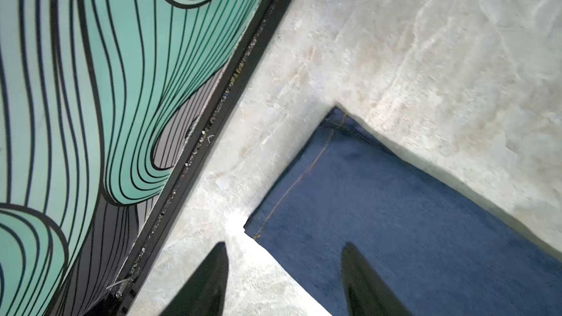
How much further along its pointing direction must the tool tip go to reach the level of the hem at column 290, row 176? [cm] About 12.9 cm along the axis.
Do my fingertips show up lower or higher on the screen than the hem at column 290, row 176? In the shot, the fingertips appear lower than the hem at column 290, row 176.
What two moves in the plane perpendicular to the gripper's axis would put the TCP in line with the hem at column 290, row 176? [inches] Move 0.4 in to the right and 2.5 in down.
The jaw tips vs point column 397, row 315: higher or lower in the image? The jaw tips are higher in the image.
